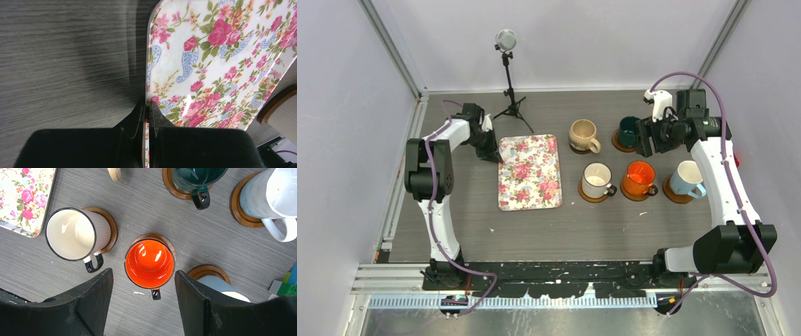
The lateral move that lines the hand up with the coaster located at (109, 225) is 3.1 inches to the left.
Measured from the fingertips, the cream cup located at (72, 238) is 7.9 inches away.
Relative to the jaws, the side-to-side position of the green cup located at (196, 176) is 4.1 inches to the right.
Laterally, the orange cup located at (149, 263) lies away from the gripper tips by 0.4 inches to the right.
